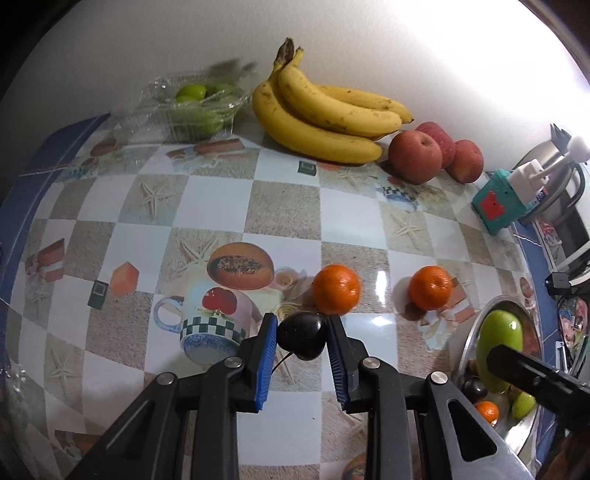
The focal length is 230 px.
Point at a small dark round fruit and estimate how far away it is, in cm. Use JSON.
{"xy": [301, 334], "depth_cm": 11.2}
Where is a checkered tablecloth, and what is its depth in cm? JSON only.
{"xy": [280, 207], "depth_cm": 20.5}
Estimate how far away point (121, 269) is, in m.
0.152
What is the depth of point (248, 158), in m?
0.229
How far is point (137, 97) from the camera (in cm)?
20.7
